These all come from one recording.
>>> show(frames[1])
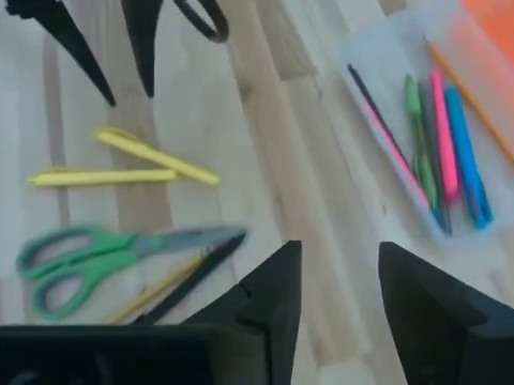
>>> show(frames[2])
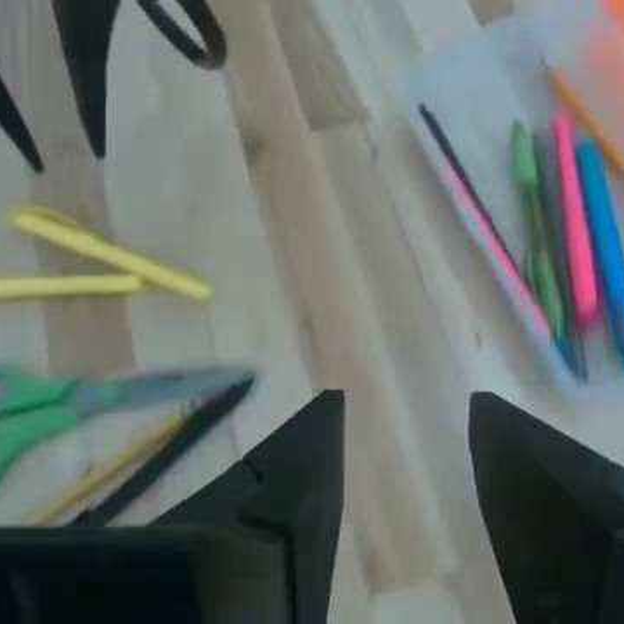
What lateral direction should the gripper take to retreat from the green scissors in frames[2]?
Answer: right
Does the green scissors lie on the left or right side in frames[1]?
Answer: left
